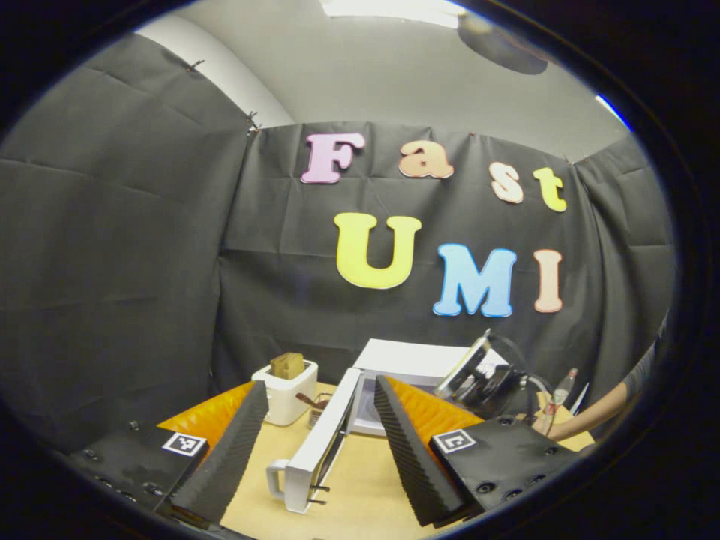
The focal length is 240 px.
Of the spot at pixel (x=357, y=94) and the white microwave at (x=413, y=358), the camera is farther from the spot at pixel (x=357, y=94).
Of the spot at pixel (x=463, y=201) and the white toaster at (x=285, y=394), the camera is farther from the spot at pixel (x=463, y=201).
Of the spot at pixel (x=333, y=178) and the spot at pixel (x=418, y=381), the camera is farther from the spot at pixel (x=333, y=178).
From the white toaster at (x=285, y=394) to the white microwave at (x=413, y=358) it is 359 mm.
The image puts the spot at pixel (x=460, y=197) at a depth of 987 mm.
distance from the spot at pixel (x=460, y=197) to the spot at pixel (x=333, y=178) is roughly 593 mm
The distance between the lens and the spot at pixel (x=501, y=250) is 931 mm.
